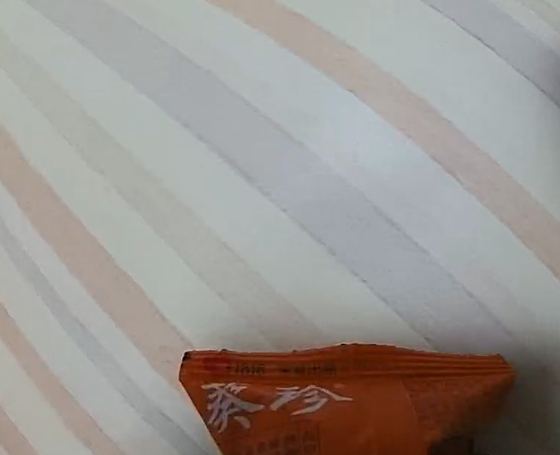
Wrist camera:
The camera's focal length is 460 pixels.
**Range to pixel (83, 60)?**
16.1 cm.

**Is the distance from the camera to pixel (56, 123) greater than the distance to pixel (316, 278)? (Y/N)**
Y.

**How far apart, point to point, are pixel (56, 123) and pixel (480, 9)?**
15.3 cm.

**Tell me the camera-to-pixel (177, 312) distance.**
13.4 cm.

